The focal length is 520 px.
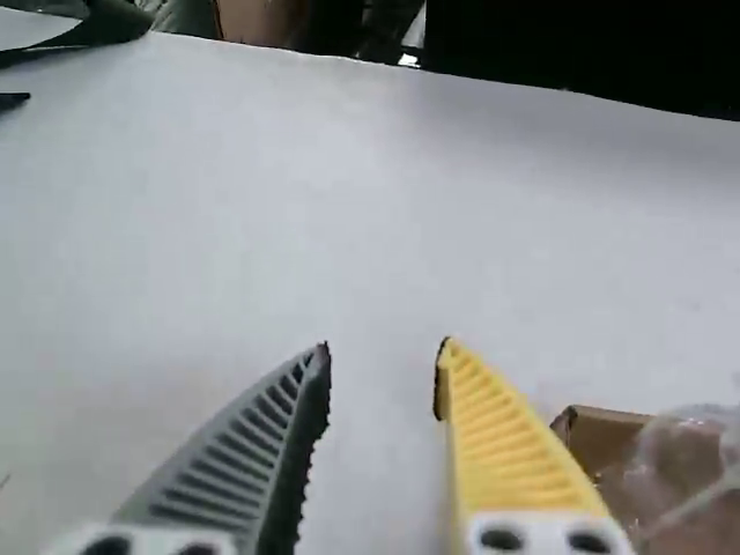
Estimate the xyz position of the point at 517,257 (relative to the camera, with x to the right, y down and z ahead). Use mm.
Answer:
(79, -11, 281)

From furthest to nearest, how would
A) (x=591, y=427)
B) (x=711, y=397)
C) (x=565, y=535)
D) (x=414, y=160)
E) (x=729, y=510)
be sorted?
(x=414, y=160) → (x=711, y=397) → (x=591, y=427) → (x=729, y=510) → (x=565, y=535)

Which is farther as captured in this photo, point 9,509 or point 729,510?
point 9,509

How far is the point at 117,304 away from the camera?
0.251 meters

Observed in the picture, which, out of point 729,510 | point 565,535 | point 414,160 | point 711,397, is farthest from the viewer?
point 414,160

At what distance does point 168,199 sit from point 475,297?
176 millimetres

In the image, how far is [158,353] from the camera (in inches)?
9.33

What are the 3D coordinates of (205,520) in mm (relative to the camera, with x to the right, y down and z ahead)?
(-25, 37, 80)

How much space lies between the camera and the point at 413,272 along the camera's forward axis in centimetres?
27.3

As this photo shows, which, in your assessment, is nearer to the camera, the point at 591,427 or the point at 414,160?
the point at 591,427

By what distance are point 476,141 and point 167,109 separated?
0.198 m

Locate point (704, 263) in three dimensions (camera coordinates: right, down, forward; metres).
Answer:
(0.181, -0.008, 0.284)

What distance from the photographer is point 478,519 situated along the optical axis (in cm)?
8.1

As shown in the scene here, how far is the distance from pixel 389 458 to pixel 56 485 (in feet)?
0.426

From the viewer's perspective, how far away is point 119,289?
25.6 centimetres

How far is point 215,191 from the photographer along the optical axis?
0.297 m

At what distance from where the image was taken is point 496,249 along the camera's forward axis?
28.4 centimetres

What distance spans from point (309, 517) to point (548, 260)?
0.575 feet

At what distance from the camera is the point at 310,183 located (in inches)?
12.03

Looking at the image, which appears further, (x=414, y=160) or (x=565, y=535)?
(x=414, y=160)

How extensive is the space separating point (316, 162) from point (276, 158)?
24mm

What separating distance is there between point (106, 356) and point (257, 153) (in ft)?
0.480

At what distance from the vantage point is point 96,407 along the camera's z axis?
22.1cm
